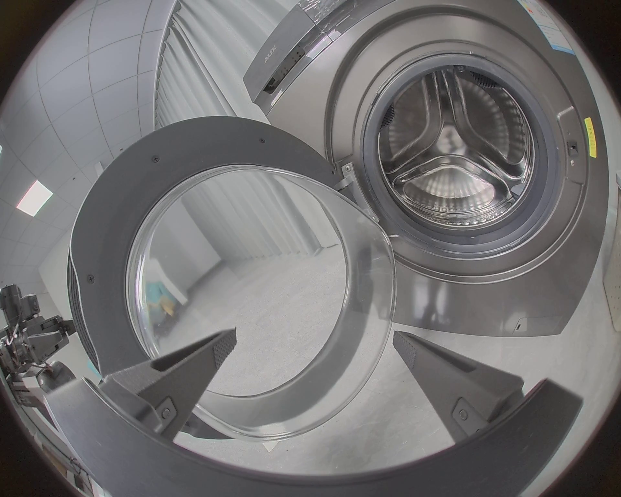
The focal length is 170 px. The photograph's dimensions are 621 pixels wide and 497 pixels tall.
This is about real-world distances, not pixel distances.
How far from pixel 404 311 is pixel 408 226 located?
0.30 metres

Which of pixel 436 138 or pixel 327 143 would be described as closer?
pixel 327 143

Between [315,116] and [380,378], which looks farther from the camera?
[380,378]

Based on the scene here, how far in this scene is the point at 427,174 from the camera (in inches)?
17.26

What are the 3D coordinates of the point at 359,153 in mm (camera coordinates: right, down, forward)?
(87, -170, 274)

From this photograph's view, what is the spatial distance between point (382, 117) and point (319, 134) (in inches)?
4.80

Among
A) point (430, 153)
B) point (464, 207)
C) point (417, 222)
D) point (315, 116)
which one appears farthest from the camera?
point (430, 153)

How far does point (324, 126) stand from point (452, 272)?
0.38 metres

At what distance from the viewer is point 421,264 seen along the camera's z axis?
1.064 feet

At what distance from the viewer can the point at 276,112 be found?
0.30 m

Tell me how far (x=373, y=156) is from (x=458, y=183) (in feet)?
1.15

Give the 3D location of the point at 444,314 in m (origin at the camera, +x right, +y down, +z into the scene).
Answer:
(0.352, 0.173, 0.355)

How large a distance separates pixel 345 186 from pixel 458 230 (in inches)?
9.48

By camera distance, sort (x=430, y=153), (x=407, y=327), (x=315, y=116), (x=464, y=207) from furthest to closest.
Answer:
(x=407, y=327)
(x=430, y=153)
(x=464, y=207)
(x=315, y=116)

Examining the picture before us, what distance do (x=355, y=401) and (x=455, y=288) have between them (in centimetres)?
39.9

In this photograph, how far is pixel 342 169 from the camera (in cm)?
30.7

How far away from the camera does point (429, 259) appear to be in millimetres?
306

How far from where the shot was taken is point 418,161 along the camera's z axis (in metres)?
0.44

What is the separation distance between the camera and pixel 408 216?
30.5 centimetres

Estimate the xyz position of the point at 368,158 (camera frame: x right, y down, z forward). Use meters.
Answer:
(0.102, -0.158, 0.266)

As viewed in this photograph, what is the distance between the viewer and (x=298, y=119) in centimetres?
28.5

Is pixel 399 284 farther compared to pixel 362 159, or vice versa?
pixel 399 284

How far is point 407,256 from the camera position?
0.34 meters
